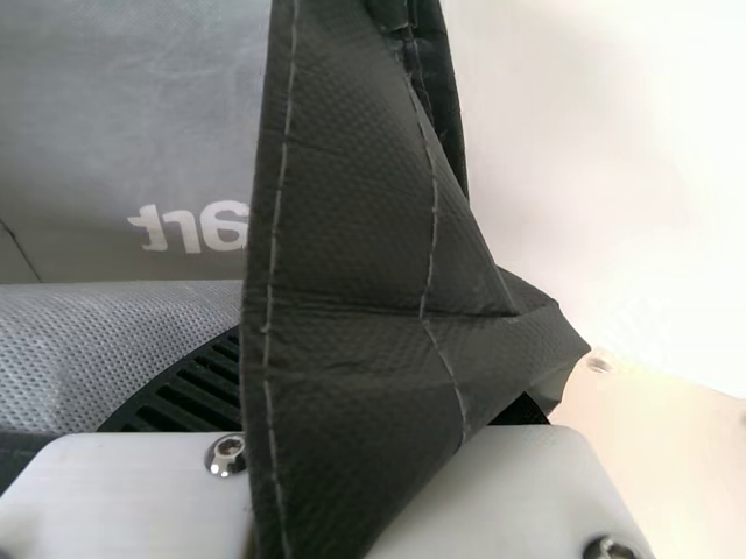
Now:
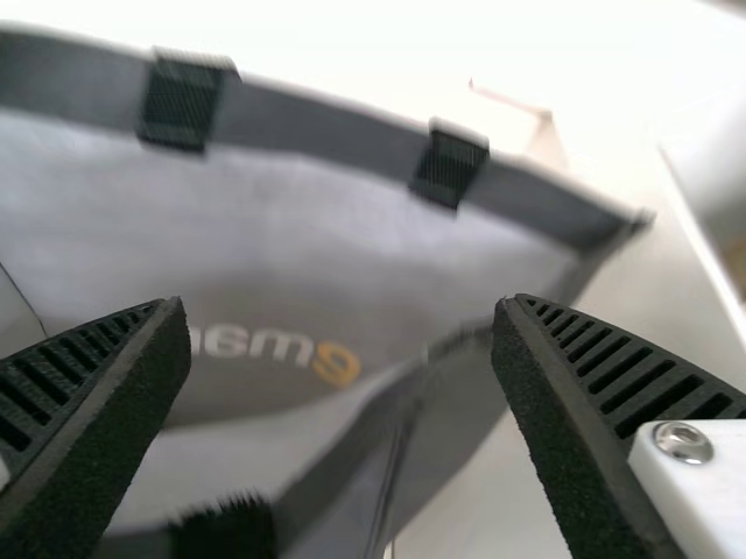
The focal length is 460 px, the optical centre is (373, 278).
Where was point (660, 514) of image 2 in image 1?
on the gripper
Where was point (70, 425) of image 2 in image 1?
on the gripper
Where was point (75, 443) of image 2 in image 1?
on the gripper
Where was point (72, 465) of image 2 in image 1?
on the gripper
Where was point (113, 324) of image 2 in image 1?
on the gripper
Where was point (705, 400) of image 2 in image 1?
on the gripper
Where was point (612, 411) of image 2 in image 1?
on the gripper
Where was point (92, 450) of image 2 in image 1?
on the gripper
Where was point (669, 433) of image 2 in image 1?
on the gripper
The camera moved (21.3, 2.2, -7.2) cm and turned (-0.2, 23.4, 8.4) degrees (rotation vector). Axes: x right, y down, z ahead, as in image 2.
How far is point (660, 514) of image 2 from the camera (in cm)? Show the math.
Match in image 1: it moves with the camera, so can't triangulate
Depth by eye ~ 5.8 cm
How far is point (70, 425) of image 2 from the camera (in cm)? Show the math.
Match in image 1: it moves with the camera, so can't triangulate
Depth by eye ~ 7.3 cm
